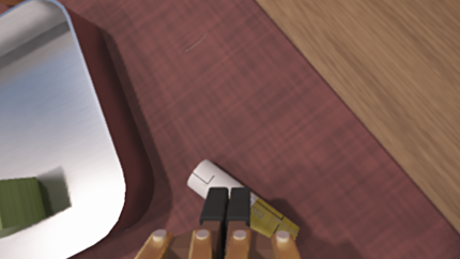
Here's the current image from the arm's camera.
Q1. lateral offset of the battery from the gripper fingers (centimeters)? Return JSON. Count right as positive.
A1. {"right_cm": 1.5}

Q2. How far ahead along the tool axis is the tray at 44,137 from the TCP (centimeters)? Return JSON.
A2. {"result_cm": 6.3}

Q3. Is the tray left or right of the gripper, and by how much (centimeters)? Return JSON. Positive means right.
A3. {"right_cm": -13.3}

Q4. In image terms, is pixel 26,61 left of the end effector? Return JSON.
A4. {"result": true}

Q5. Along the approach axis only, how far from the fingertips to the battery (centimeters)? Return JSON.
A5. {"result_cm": 1.3}

